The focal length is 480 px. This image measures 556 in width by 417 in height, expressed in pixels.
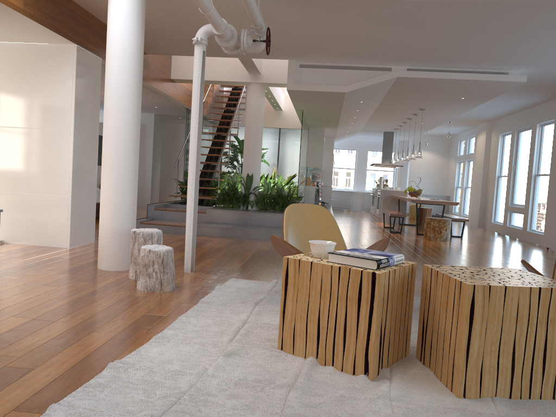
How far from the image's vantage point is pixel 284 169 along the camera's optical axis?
12.8 metres

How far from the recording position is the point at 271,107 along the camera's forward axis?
12.6 m

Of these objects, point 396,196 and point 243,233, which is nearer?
point 243,233

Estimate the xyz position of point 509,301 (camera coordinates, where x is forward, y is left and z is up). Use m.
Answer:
(2.13, -1.02, -0.41)

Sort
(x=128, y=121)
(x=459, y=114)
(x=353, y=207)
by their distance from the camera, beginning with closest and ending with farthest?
1. (x=128, y=121)
2. (x=459, y=114)
3. (x=353, y=207)

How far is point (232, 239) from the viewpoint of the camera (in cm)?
708

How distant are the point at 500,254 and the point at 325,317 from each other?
577 cm

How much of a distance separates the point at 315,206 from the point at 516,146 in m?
8.34

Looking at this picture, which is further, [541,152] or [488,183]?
[488,183]

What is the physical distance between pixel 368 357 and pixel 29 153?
4738mm

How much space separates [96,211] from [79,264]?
4.49 m

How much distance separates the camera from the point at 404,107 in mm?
9655

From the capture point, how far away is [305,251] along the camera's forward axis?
150 inches

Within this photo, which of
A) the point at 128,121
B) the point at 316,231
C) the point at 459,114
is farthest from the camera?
the point at 459,114

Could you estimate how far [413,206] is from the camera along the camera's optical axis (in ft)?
45.6

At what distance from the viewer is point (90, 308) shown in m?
3.18

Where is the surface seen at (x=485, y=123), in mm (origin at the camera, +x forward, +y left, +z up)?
(12272, -5293, 2166)

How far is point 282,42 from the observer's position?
6.28 meters

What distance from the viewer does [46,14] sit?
4.74 meters

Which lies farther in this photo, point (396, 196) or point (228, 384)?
point (396, 196)

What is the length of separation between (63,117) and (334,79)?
385 centimetres

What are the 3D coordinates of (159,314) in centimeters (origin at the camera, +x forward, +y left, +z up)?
(314, 77, -69)

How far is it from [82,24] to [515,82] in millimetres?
5824
